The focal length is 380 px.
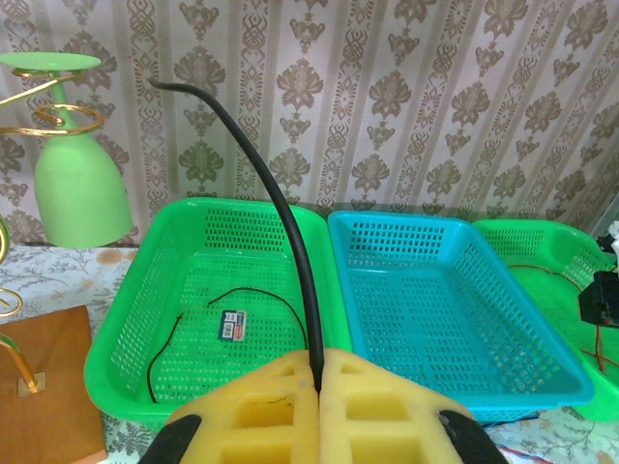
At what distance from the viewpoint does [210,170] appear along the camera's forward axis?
1.987ft

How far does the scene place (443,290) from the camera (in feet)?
2.168

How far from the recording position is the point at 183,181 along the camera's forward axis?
609mm

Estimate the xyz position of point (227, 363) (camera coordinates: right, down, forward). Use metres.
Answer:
(-0.109, 0.168, 0.482)

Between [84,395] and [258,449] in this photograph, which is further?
[84,395]

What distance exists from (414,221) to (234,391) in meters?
0.613

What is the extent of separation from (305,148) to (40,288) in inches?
17.54

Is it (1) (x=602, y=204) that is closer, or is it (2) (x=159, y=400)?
(2) (x=159, y=400)

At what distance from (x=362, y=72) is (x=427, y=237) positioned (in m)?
0.301

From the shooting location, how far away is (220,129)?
56.9cm

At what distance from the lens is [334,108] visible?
580mm

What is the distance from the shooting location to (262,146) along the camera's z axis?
597 mm

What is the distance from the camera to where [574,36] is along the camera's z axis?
57.3 centimetres

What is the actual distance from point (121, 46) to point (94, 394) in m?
0.420

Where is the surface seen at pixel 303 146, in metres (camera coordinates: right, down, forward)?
(-0.015, -0.139, 0.608)

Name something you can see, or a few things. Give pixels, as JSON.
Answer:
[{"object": "black cable", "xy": [280, 208]}]

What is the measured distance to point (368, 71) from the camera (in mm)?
555

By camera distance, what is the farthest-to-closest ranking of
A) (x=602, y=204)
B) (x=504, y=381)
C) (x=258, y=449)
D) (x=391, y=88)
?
(x=602, y=204) > (x=391, y=88) > (x=504, y=381) > (x=258, y=449)
